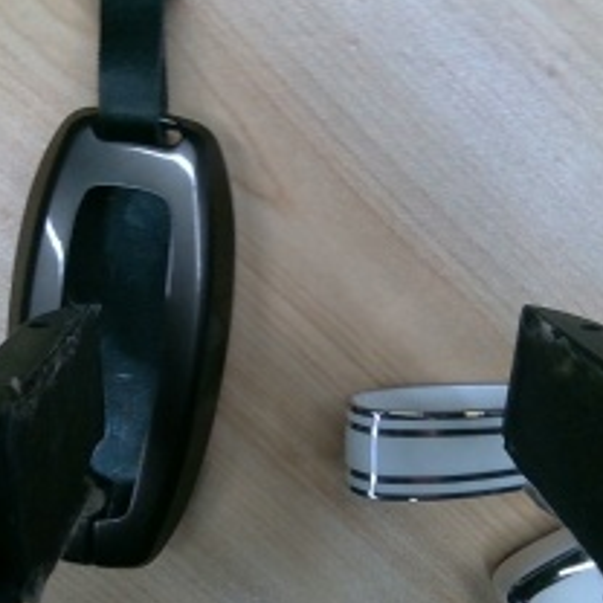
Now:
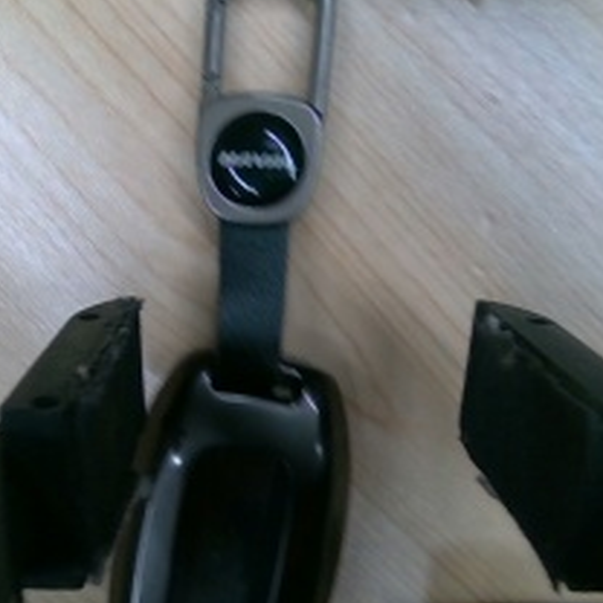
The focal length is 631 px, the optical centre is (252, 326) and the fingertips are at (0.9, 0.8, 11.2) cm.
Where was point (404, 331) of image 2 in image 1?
[287, 108]
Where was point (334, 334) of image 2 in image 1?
[220, 112]
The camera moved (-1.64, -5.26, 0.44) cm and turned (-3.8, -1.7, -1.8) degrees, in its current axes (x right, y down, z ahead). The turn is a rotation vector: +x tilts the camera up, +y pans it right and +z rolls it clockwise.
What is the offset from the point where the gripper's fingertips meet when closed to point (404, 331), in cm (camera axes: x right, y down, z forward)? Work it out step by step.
Same point in image 1: (287, 108)
Lens distortion: small
Corrected for the turn = (287, 108) rotated by (3.8, 1.7, 1.8) degrees = (315, 61)
Disparity in y = 61 − 331 = -270 px
Pixels from centre = 61 − 326 = -265 px
Depth = (focal length × move down − pixels from centre × move ahead) / disparity = (631 × (-5.26) − (-265) × 0.44) / (-270) = (-3319.06 − (-116.6)) / (-270) = -3202.46 / (-270) = 11.9 cm
Right of the camera = (x − centre x) × depth / focal length = (404 − 252) × 11.9 / 631 = 2.9 cm
Down from the camera = (y − centre y) × depth / focal length = (331 − 326) × 11.9 / 631 = 0.1 cm
From the fingertips = (right, down, depth) − fingertips = (2.9, 0.1, 11.9) − (0.9, 0.8, 11.2) = (2.0, -0.7, 0.7) cm
Between the fingers? maybe
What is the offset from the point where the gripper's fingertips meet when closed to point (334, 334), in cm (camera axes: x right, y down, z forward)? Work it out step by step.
Same point in image 1: (220, 112)
Lens distortion: small
Corrected for the turn = (220, 112) rotated by (3.8, 1.7, 1.8) degrees = (246, 64)
Disparity in y = 64 − 334 = -270 px
Pixels from centre = 64 − 326 = -262 px
Depth = (focal length × move down − pixels from centre × move ahead) / disparity = (631 × (-5.26) − (-262) × 0.44) / (-270) = (-3319.06 − (-115.28)) / (-270) = -3203.78 / (-270) = 11.9 cm
Right of the camera = (x − centre x) × depth / focal length = (334 − 252) × 11.9 / 631 = 1.5 cm
Down from the camera = (y − centre y) × depth / focal length = (334 − 326) × 11.9 / 631 = 0.2 cm
From the fingertips = (right, down, depth) − fingertips = (1.5, 0.2, 11.9) − (0.9, 0.8, 11.2) = (0.6, -0.6, 0.7) cm
Between the fingers? maybe
